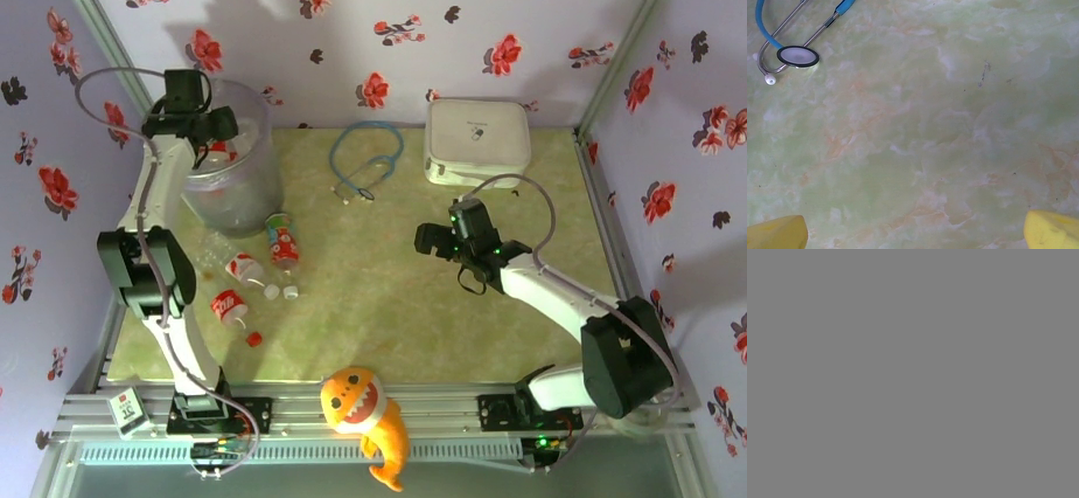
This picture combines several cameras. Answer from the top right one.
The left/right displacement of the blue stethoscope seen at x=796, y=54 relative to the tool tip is 0.141 m to the left.
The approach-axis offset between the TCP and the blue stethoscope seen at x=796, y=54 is 0.215 m.
